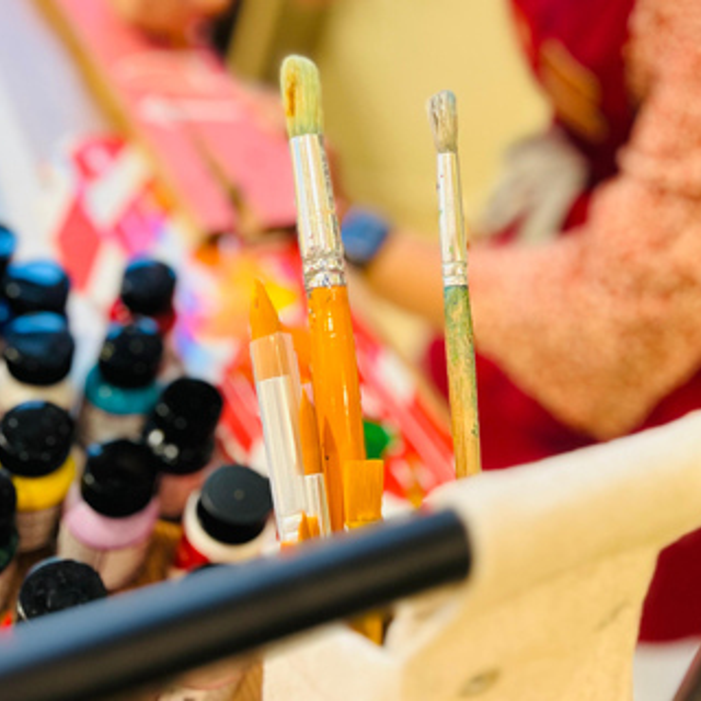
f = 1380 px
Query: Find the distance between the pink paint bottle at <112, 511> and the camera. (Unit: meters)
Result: about 0.613 meters
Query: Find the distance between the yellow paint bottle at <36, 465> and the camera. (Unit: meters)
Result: about 0.626 meters
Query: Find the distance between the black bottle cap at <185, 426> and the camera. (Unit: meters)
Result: about 0.657 meters
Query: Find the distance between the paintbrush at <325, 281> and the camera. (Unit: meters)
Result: about 0.483 meters
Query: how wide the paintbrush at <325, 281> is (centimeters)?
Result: about 1.2 centimeters
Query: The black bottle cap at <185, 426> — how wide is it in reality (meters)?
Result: about 0.031 meters
